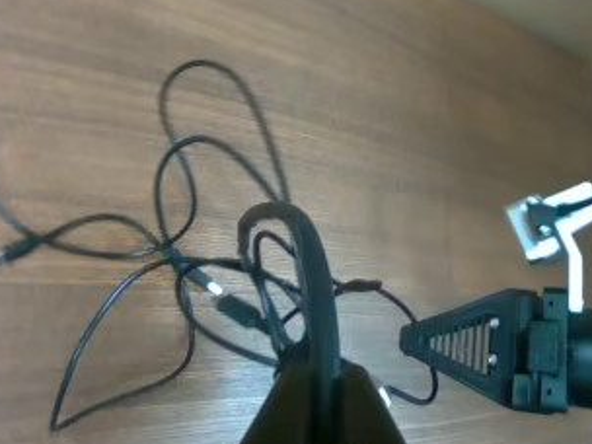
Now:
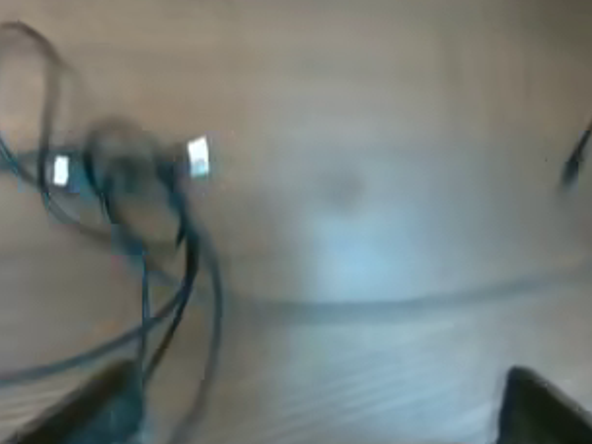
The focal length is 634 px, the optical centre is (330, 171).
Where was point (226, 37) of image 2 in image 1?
[177, 191]
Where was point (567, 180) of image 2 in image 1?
hidden
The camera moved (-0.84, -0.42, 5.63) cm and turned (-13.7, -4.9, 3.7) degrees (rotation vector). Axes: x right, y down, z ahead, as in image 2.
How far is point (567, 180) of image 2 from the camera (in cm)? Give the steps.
Match in image 1: hidden, so can't triangulate
Depth by eye ≈ 60.8 cm
